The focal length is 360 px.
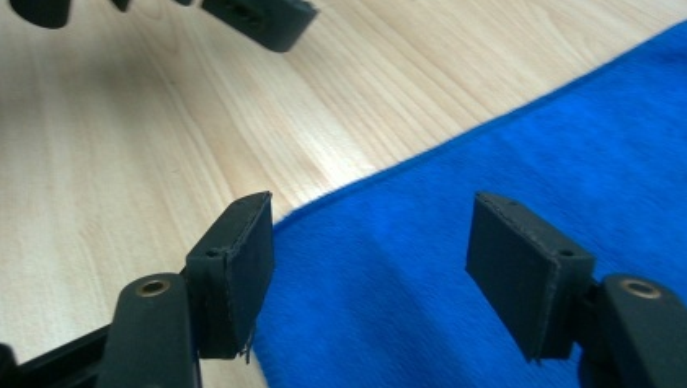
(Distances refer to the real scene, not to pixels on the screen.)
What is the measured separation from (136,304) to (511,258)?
3.02 inches

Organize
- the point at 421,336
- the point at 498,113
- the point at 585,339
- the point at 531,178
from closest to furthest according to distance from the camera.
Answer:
the point at 585,339, the point at 421,336, the point at 531,178, the point at 498,113

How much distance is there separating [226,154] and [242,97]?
1.61 inches

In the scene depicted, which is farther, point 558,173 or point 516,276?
point 558,173

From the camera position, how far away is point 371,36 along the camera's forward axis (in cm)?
23.1

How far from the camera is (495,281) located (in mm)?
88

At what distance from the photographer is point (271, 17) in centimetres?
13.6

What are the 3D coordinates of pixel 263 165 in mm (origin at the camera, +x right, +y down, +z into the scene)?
(-40, -14, 179)

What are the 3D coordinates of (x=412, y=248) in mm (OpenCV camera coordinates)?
(30, 24, 155)

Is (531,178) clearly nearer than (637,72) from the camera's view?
Yes

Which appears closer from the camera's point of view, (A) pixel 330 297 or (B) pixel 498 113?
(A) pixel 330 297

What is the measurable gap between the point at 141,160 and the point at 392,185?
12.8cm

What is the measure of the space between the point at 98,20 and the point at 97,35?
0.016 meters

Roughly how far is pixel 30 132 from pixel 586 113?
303 mm

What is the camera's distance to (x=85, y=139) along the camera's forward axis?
7.35 inches

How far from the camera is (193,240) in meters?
0.158

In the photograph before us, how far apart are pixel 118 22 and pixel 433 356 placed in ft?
0.913

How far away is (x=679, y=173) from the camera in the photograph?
17.4 cm

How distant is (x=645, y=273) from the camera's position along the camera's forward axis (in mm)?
148

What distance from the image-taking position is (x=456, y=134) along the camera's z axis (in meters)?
0.190

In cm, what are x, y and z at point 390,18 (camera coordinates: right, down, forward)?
(3.2, -12.0, 24.2)

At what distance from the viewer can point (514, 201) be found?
93 millimetres

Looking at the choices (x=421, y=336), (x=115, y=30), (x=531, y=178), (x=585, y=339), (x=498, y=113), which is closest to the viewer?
(x=585, y=339)
